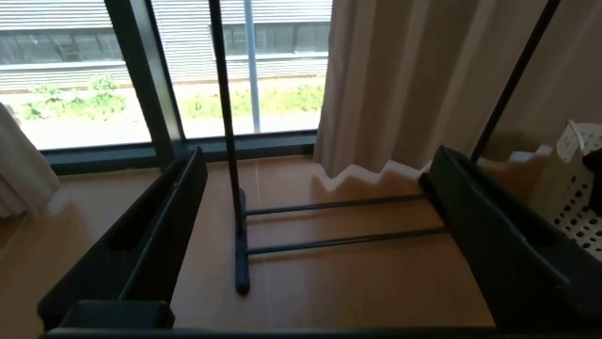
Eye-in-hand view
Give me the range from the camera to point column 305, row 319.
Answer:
80.7 cm.
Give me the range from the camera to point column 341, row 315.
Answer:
82.4 cm.
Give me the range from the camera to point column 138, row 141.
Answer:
130.0 cm.
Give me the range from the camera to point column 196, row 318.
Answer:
80.9 cm.
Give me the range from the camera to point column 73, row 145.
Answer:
127.4 cm.
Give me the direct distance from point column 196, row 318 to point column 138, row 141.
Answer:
Around 81.5 cm, point to point.
